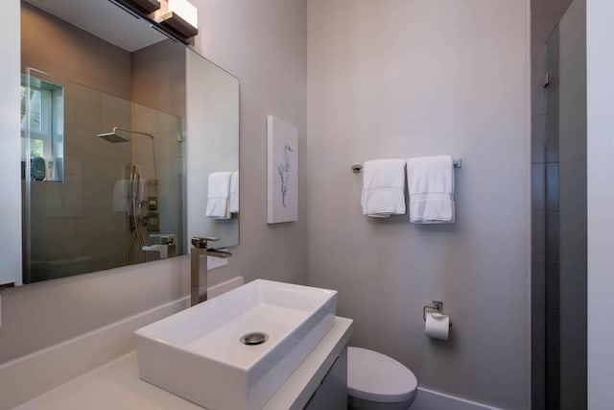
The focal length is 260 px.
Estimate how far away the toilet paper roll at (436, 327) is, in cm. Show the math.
Opposite edges: (437, 312), (437, 339)
True size ≈ 16.0 cm
Size in the image = 339 - 312 = 27 px
Depth = focal length · true size / size in the image = 260 · 16.0 / 27 = 154.1 cm
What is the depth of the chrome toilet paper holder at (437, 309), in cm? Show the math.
Opposite edges: (423, 319), (449, 319)
True size ≈ 16.9 cm
Size in the image = 449 - 423 = 26 px
Depth = focal length · true size / size in the image = 260 · 16.9 / 26 = 169.0 cm
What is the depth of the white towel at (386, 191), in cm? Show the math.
Opposite edges: (384, 158), (384, 217)
True size ≈ 37.6 cm
Size in the image = 217 - 158 = 59 px
Depth = focal length · true size / size in the image = 260 · 37.6 / 59 = 165.7 cm
